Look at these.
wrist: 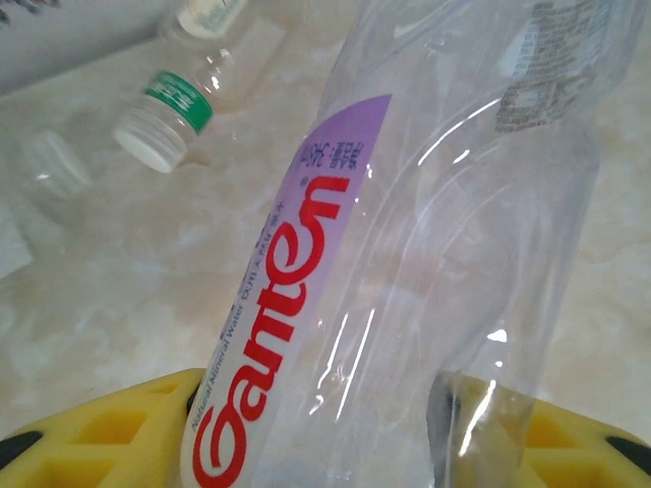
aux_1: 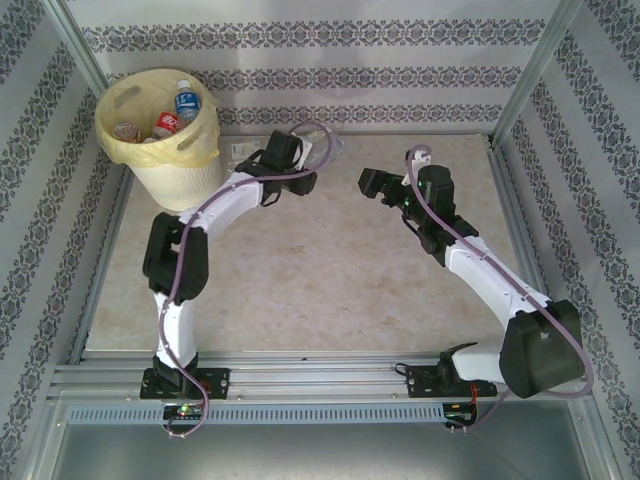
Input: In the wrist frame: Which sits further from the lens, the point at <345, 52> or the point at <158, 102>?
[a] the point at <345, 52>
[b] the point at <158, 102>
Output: a
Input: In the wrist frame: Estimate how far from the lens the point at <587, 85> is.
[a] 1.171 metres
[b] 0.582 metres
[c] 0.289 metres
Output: c
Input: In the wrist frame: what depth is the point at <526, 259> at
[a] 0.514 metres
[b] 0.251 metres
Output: b
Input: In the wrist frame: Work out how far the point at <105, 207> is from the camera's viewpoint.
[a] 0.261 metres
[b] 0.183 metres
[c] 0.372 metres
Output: a
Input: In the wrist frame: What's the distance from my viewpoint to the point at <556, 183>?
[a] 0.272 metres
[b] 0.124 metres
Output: a
